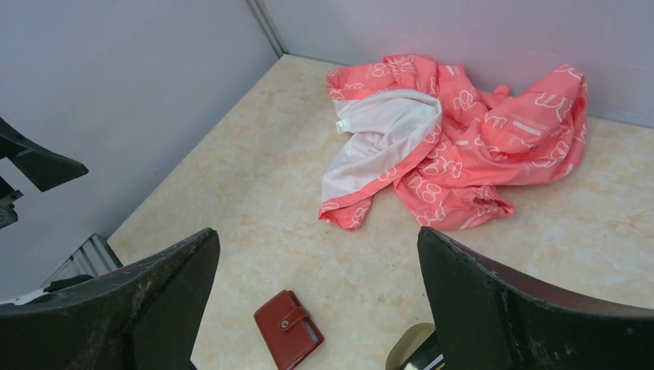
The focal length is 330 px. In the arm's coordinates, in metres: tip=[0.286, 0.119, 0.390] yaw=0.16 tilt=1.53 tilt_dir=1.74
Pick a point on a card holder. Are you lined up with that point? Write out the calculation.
Card holder: pixel (291, 334)
Spot straight below the gripper: below the image
Gap right in the image ≈ -0.175 m
Gap up in the image ≈ 0.054 m
Image right, in the arm's axes = (cos(yaw), sin(yaw)) = (cos(0.16), sin(0.16)) = (0.987, 0.159)
Image up, in the arm's axes = (-sin(yaw), cos(yaw)) = (-0.159, 0.987)
Move = gap right × image right + gap up × image up = -0.175 × (0.987, 0.159) + 0.054 × (-0.159, 0.987) = (-0.181, 0.025) m
New position = tip + move = (0.286, 0.119) + (-0.181, 0.025) = (0.105, 0.144) m
Length of the move = √((-0.181)² + 0.025²) = 0.183 m
Lined up (within 0.02 m)? 0.183 ≥ 0.02, so no
